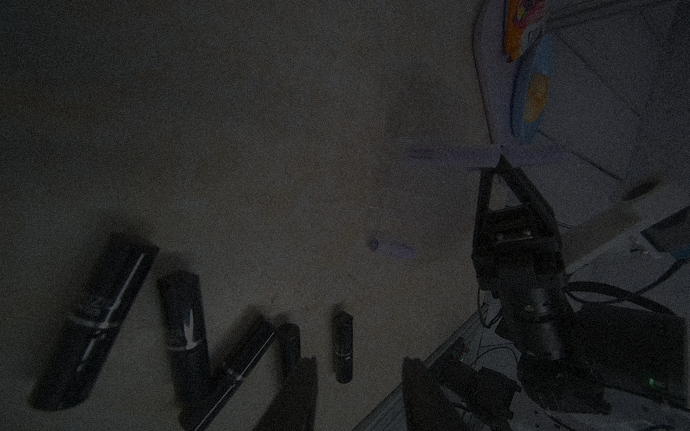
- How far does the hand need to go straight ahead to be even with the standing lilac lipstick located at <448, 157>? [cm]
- 14.2 cm.
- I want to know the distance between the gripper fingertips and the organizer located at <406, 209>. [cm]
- 23.2 cm.
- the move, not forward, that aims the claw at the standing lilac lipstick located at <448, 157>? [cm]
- 7.9 cm to the right, then 4.7 cm up.
